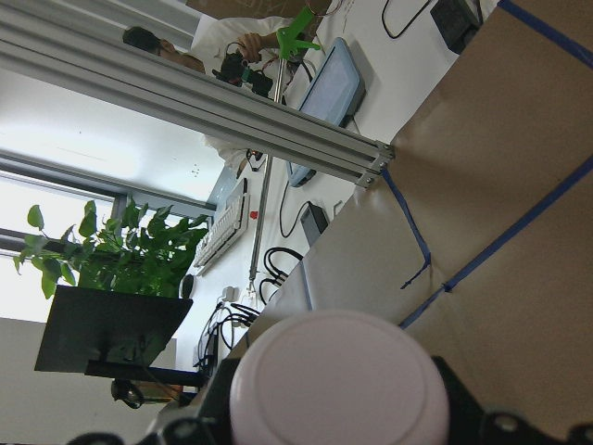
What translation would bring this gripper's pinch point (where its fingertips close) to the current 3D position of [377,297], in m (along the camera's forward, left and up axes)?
(0.370, -0.086, -0.034)

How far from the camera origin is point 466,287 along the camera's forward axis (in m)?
0.425

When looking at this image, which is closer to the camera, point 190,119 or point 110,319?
point 190,119

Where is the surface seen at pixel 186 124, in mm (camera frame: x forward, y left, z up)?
(515, 134, 117)

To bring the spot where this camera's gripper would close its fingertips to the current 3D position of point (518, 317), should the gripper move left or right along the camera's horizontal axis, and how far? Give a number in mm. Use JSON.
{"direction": "right", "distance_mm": 179}

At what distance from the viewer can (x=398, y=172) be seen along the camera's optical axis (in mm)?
556

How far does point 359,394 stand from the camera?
115 millimetres

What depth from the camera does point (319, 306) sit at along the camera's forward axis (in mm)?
628

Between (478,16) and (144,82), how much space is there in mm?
455

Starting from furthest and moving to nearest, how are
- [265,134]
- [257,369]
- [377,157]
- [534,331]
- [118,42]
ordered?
[377,157] → [265,134] → [118,42] → [534,331] → [257,369]

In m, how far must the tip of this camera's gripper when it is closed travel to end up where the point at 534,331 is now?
0.274

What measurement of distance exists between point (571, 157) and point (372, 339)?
0.332m

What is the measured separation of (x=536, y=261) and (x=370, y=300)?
0.212 meters

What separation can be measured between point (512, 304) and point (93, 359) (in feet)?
3.756

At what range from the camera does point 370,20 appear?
87.3 cm

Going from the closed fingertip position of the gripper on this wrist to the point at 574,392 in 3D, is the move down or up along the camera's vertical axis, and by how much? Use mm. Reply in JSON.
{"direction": "down", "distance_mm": 70}

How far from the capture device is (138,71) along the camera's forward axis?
462mm

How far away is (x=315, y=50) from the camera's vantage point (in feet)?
3.471

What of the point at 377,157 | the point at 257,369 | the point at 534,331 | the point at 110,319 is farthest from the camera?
the point at 110,319

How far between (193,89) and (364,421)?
1.475 ft

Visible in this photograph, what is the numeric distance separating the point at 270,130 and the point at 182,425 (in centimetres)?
46.5

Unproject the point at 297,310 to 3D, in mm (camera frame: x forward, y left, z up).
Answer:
(675, 1, -137)

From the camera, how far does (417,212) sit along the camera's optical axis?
0.509 meters

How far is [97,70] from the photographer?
450 millimetres

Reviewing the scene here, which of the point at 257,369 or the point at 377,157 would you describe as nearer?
the point at 257,369

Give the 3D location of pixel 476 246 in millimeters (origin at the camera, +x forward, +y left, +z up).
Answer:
(428, -177, -23)

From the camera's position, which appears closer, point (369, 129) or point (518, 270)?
point (518, 270)
